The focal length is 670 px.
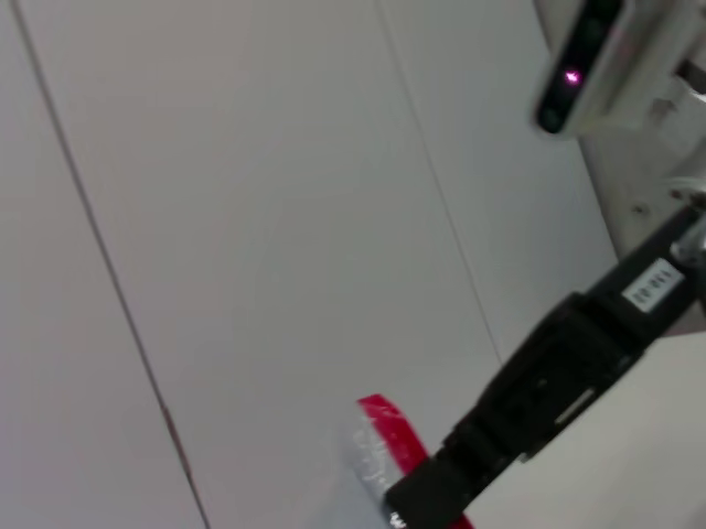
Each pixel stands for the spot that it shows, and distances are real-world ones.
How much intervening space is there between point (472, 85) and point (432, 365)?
0.315 metres

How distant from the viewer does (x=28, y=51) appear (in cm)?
40.0

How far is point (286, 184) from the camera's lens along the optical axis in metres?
0.535

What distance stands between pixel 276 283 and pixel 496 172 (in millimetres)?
339

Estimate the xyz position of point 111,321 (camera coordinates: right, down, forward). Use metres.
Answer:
(-0.141, 0.033, 0.409)

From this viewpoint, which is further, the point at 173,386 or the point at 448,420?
the point at 448,420

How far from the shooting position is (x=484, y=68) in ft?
2.489

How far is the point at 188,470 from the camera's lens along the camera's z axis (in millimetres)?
444

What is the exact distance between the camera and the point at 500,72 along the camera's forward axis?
780 millimetres

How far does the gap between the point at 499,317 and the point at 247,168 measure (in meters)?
0.339

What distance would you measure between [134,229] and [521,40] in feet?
1.910

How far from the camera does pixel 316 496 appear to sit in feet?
1.696

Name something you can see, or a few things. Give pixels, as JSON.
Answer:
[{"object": "red strip", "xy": [388, 432]}]

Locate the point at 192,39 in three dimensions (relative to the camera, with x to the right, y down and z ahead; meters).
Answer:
(-0.108, -0.162, 0.479)

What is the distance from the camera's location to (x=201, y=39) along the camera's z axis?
484mm

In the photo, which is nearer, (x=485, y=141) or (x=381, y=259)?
(x=381, y=259)

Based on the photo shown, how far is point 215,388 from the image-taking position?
46.5 centimetres

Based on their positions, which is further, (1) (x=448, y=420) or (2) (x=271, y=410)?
(1) (x=448, y=420)
